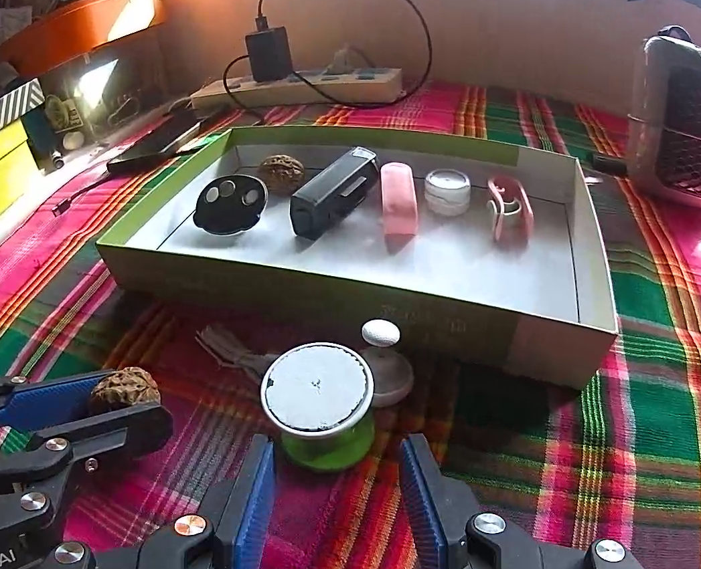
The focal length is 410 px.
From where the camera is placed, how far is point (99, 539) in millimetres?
108

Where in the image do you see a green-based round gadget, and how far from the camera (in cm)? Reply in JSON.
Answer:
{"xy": [321, 406], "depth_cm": 11.4}

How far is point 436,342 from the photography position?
15.3 cm

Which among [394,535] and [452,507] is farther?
[394,535]

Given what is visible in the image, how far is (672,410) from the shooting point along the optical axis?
0.428ft

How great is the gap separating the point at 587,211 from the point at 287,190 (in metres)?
0.176

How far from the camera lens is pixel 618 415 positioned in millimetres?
132

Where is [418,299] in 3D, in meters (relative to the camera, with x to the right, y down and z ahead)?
(0.023, 0.005, 0.141)

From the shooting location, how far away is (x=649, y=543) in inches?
3.67

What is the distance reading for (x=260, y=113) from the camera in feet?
1.416

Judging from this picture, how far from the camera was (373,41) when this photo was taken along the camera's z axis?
483 millimetres

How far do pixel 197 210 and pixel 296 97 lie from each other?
26.1cm

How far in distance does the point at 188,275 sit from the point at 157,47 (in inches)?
22.24

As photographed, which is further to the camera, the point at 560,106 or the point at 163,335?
the point at 560,106

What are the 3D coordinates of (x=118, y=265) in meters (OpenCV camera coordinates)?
(-0.121, -0.013, 0.193)

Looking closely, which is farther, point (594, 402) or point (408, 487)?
point (594, 402)

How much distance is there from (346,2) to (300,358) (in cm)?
51.9

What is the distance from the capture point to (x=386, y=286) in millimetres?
142
